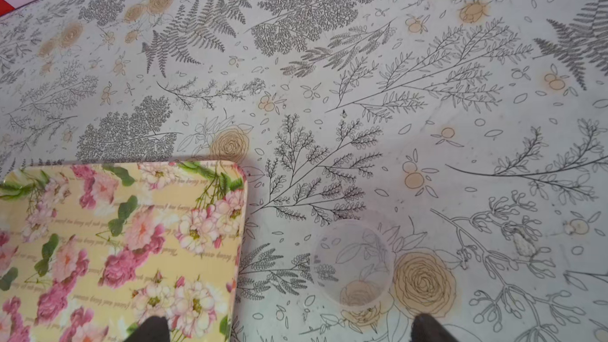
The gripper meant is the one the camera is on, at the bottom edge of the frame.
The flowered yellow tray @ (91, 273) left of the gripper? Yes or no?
yes
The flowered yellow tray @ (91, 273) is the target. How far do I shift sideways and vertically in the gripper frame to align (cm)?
The alignment correction needed for the flowered yellow tray @ (91, 273) in the gripper's frame is 17.6 centimetres to the left and 10.6 centimetres down.
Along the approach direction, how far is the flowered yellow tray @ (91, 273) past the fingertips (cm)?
The flowered yellow tray @ (91, 273) is 12.9 centimetres ahead.
